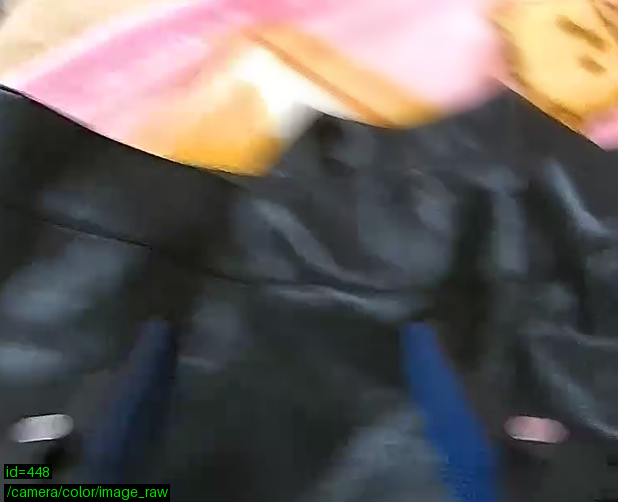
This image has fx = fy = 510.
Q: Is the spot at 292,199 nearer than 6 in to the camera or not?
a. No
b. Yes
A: a. No
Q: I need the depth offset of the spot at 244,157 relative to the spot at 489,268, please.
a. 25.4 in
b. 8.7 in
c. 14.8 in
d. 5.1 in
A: d. 5.1 in
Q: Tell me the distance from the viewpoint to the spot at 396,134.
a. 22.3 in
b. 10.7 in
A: b. 10.7 in
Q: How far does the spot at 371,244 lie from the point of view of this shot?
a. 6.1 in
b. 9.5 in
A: b. 9.5 in
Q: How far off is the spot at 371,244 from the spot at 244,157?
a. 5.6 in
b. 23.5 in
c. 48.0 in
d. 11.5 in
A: a. 5.6 in
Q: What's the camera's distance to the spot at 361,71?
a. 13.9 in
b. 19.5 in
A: a. 13.9 in
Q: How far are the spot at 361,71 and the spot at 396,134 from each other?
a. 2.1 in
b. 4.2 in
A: b. 4.2 in
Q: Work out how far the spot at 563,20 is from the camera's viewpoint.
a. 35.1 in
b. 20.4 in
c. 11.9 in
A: c. 11.9 in
